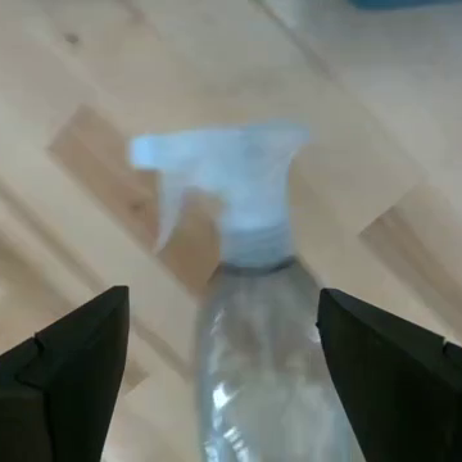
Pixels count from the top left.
the spray bottle separation from fingertips (metres): 0.135
